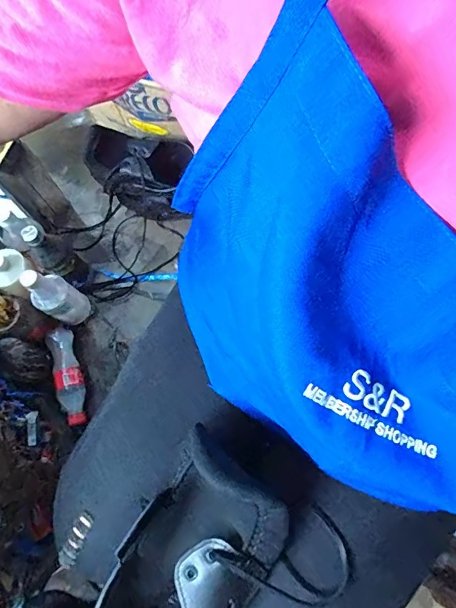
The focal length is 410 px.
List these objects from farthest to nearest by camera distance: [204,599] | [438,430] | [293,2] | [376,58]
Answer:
[204,599], [438,430], [376,58], [293,2]

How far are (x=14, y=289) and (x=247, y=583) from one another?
2.148 ft

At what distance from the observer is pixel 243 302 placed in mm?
238

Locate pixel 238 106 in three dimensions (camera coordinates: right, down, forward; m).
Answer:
(0.004, -0.084, 0.176)

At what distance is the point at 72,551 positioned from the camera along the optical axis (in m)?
0.36

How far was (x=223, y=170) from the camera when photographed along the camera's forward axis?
0.673 feet

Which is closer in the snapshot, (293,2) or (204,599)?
(293,2)

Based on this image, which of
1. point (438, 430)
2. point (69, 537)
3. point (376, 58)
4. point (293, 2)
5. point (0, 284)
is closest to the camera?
point (293, 2)

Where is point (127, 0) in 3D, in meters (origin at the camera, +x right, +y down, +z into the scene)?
(-0.040, -0.121, 0.164)

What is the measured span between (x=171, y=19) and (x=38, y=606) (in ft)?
2.82

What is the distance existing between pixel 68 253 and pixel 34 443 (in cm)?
35.4

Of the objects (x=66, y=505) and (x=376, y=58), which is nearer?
(x=376, y=58)

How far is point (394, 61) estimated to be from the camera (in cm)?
16.2

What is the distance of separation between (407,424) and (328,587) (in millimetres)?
169

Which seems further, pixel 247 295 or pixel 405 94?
pixel 247 295

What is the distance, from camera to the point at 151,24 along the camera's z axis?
0.17 metres

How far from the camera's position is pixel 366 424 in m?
0.21

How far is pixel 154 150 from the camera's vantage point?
2.614 feet

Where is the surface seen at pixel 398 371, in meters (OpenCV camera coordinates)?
(0.090, 0.036, 0.218)

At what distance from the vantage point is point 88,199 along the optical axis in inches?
36.82

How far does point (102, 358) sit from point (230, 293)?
24.36 inches

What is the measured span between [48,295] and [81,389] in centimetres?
18.6

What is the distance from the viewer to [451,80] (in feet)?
0.52
